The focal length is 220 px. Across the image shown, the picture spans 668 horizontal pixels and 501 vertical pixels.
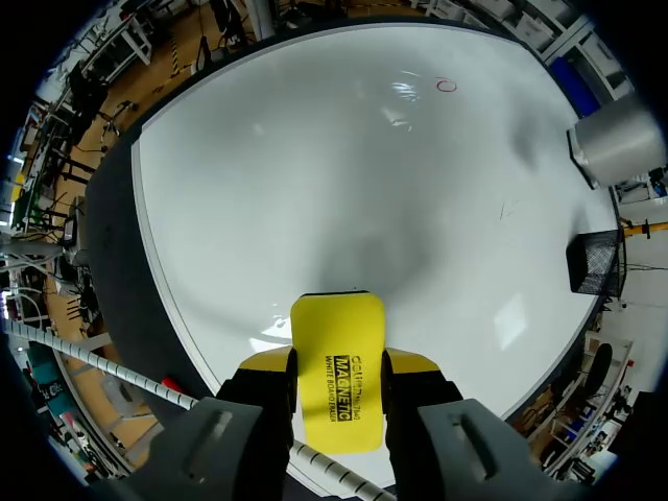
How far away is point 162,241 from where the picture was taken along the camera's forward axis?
167mm

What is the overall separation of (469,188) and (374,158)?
97 mm

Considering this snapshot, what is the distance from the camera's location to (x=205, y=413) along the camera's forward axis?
4.2cm

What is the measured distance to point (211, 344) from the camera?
0.17 m

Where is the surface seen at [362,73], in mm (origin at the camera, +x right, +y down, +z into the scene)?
(25, -199, 178)

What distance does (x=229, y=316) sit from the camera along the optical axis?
0.17 m

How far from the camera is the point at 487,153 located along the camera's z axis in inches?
7.10

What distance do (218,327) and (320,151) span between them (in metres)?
0.18

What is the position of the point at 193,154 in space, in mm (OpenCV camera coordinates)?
(-148, -102, 170)

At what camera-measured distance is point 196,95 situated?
0.564 ft

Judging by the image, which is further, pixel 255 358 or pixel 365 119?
pixel 365 119

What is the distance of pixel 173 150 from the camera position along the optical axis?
16.9 cm

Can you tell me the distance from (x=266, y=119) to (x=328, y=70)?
9.2 centimetres

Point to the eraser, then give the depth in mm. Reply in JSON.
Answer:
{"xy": [336, 329], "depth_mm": 101}

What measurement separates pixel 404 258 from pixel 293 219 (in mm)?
95

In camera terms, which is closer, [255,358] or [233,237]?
[255,358]

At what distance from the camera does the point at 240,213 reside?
0.17m
